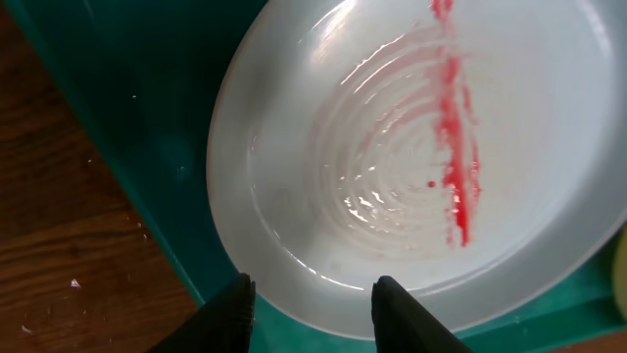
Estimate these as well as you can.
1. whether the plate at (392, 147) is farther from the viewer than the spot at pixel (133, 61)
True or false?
true
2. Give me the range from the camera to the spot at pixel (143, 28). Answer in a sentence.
Along the camera's viewing axis, the spot at pixel (143, 28) is 0.110 m out.
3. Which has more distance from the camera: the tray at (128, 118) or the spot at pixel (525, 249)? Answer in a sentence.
Of the spot at pixel (525, 249) and the tray at (128, 118), the more distant from the viewpoint is the spot at pixel (525, 249).
